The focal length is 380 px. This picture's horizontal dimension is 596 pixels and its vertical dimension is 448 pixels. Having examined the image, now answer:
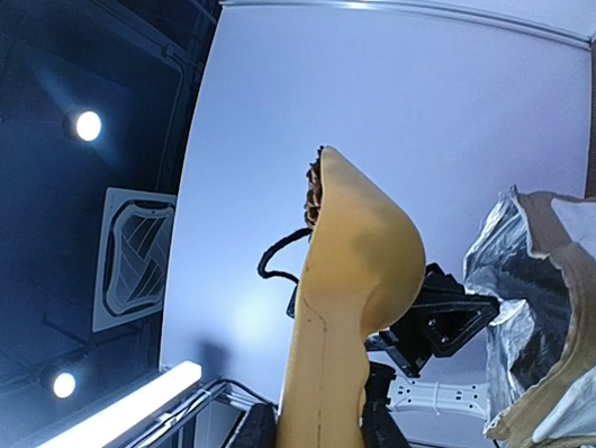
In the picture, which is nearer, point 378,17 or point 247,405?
point 378,17

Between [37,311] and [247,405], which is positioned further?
[37,311]

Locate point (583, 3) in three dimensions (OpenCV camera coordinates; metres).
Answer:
(0.576, -0.445, 0.531)

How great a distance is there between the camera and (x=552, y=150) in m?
0.69

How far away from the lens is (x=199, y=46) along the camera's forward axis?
2949mm

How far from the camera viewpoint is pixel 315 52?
83.9 centimetres

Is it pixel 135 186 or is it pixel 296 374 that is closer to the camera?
pixel 296 374

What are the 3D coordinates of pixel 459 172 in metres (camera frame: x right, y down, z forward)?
(0.345, -0.109, 0.762)

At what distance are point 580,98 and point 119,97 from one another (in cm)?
256.3

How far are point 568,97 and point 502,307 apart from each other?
698 mm

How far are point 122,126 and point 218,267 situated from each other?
1.99 metres

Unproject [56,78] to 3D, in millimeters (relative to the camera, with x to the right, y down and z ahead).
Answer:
(-1426, -840, 1825)

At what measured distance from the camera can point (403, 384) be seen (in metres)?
0.62

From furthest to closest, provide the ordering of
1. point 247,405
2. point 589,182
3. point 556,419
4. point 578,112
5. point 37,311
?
point 37,311 → point 247,405 → point 578,112 → point 589,182 → point 556,419

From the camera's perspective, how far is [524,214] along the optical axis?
8.86 inches

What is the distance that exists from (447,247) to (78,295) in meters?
2.39

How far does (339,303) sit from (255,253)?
2.518ft

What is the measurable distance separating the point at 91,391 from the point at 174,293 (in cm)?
223.6

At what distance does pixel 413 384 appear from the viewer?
2.025 feet

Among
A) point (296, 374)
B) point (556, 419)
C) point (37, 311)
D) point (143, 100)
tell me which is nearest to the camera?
point (296, 374)

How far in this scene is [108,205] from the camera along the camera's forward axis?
82.57 inches

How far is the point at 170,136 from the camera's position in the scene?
2873 millimetres

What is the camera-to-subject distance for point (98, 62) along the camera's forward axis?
2074 millimetres
